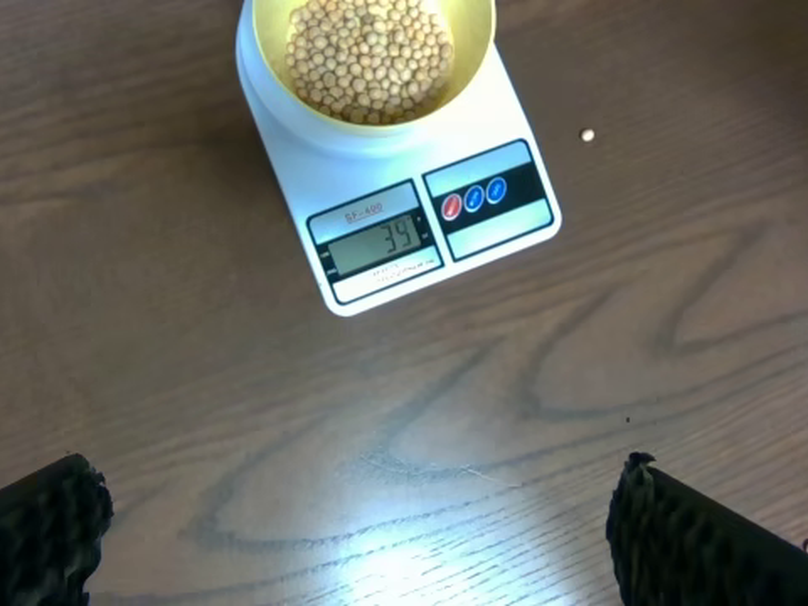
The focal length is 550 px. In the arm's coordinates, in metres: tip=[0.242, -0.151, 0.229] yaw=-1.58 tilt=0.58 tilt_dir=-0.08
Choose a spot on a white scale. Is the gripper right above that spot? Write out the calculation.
White scale: at (421, 202)
Where the gripper would land: (343, 406)
Offset right in the picture: about 0.044 m
Offset up in the picture: about 0.119 m
Picture right, in the arm's axes = (cos(yaw), sin(yaw)) = (cos(-1.58), sin(-1.58)) = (-0.009, -1.000)
Picture up, in the arm's axes = (-sin(yaw), cos(yaw)) = (1.000, -0.009)
Move = offset right * picture right + offset up * picture up = 0.044 * (-0.009, -1.000) + 0.119 * (1.000, -0.009) = (0.119, -0.045) m
New position = tip + move = (0.242, -0.151) + (0.119, -0.045) = (0.361, -0.196) m
Distance to move = sqrt(0.119^2 + (-0.045)^2) = 0.127 m
Lined up (within 0.02 m)? 0.127 >= 0.02, so no
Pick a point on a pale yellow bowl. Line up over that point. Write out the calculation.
Pale yellow bowl: at (470, 42)
Where the gripper would land: (343, 406)
Offset right in the picture: about 0.063 m
Offset up in the picture: about 0.195 m
Picture right, in the arm's axes = (cos(yaw), sin(yaw)) = (cos(-1.58), sin(-1.58)) = (-0.009, -1.000)
Picture up, in the arm's axes = (-sin(yaw), cos(yaw)) = (1.000, -0.009)
Move = offset right * picture right + offset up * picture up = 0.063 * (-0.009, -1.000) + 0.195 * (1.000, -0.009) = (0.194, -0.065) m
New position = tip + move = (0.242, -0.151) + (0.194, -0.065) = (0.436, -0.216) m
Distance to move = sqrt(0.194^2 + (-0.065)^2) = 0.205 m
Lined up to begin with (within 0.02 m)? 0.205 >= 0.02, so no
